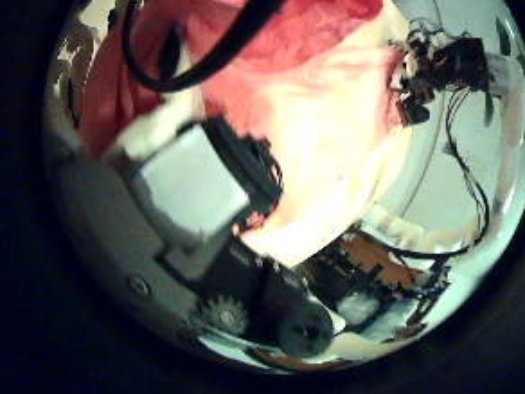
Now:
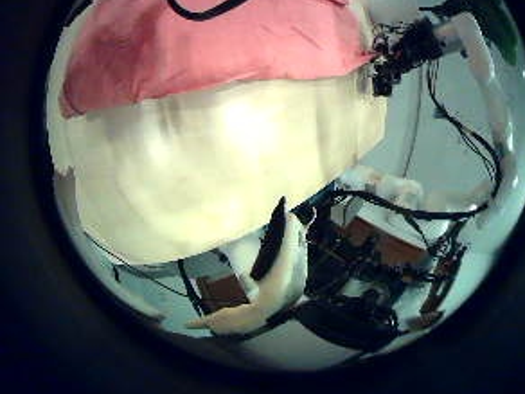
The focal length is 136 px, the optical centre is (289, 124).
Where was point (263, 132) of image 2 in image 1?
[318, 216]
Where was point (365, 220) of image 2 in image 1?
[369, 236]
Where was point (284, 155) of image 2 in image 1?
[327, 223]
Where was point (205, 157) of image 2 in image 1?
[275, 243]
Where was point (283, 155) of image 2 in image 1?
[326, 223]
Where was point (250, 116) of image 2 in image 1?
[312, 211]
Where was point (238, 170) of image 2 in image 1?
[295, 242]
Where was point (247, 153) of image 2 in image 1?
[303, 232]
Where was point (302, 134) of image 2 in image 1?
[343, 205]
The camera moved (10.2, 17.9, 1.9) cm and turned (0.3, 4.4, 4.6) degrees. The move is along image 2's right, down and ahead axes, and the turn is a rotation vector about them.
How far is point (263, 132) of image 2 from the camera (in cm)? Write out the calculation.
Match in image 1: (318, 216)
Lens distortion: too large to triangulate
Depth by eye ≈ 23.3 cm
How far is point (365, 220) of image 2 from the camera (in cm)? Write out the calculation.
Match in image 1: (369, 236)
Lens distortion: too large to triangulate
Depth by eye ≈ 121.6 cm
